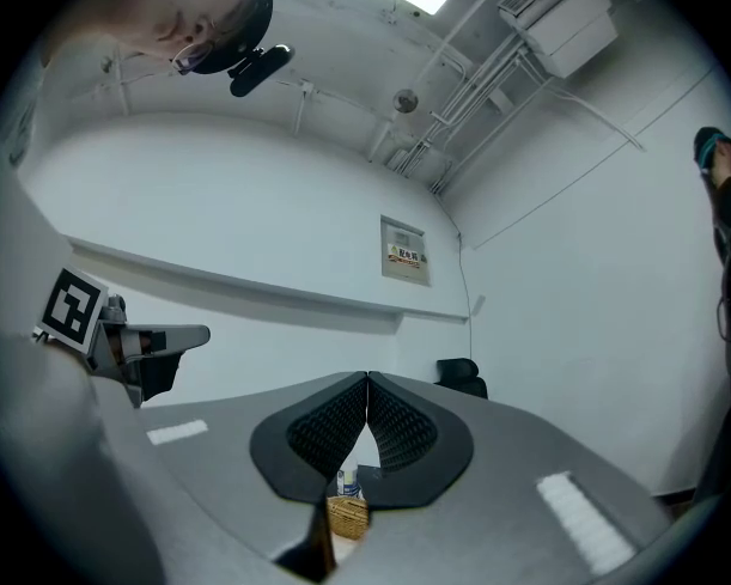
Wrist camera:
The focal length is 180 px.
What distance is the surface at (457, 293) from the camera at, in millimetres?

1388

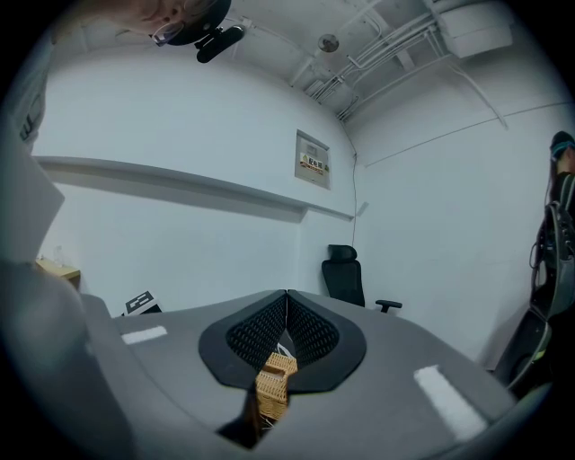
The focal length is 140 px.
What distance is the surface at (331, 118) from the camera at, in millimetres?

1515

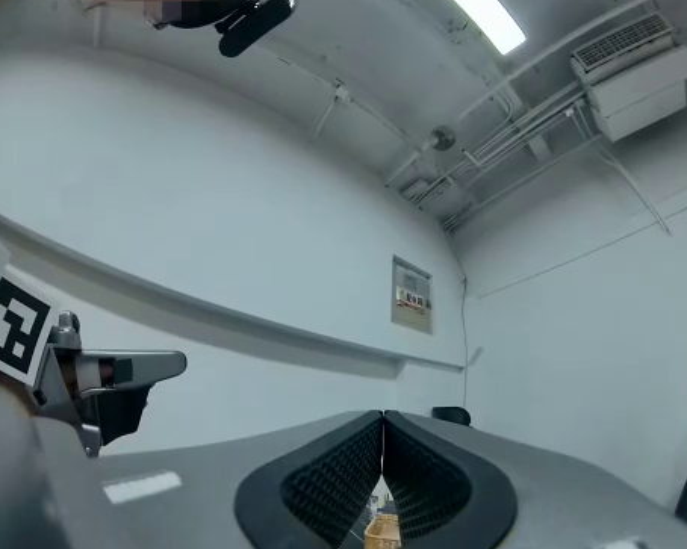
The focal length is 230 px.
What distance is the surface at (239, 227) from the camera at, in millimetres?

1140

